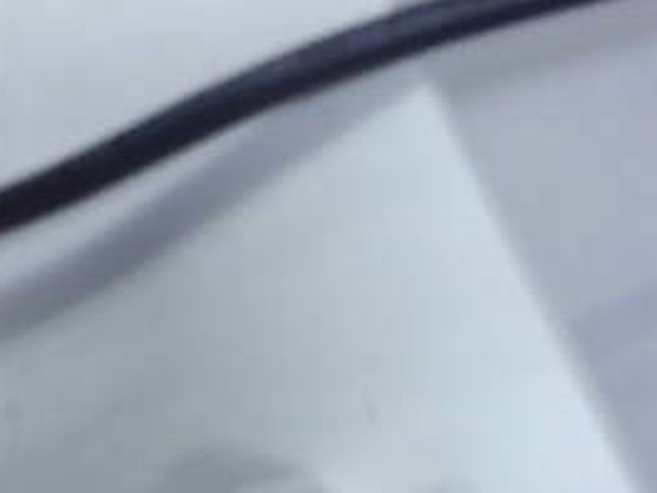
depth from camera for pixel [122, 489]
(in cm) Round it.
Maybe 16cm.
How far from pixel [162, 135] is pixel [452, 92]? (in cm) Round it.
Somewhere around 7cm.
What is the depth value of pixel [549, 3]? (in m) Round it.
0.15m, roughly.
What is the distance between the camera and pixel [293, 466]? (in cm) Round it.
Close to 15cm.
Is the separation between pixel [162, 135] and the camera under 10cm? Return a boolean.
false
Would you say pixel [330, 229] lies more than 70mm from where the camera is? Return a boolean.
true
